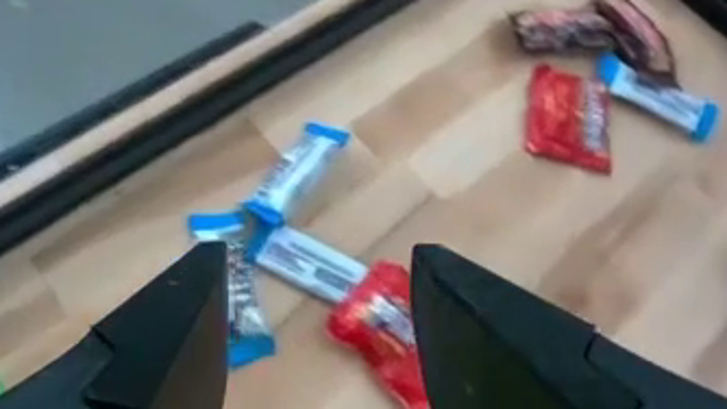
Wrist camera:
**Question:** Give an estimate of the distance between the point at (236,251) and the point at (85,209). Report lengths in centimetres.
**Answer:** 9.7 centimetres

**Question:** Give an estimate of the distance between the point at (316,57) and the point at (233,194). Report lengths in centimetres.
**Answer:** 12.6 centimetres

**Question:** Give an estimate of the distance between the point at (447,294) and the point at (686,255). Report lengths in centimetres.
**Answer:** 48.9 centimetres

**Question:** Depth reading at the point at (316,57)? Report lengths in centimetres.
**Answer:** 51.0 centimetres

**Question:** How far does the point at (85,209) lie from the point of view of this shot? Report lengths in centimetres.
**Answer:** 42.0 centimetres

**Question:** When you look at this photo, can you tell me which of the two, the point at (371,70) or the point at (236,251), is positioned farther away from the camera that took it?
**Answer:** the point at (371,70)

**Question:** Give me the range from the camera to the point at (233,194). Report lengths in centimetres.
**Answer:** 45.3 centimetres

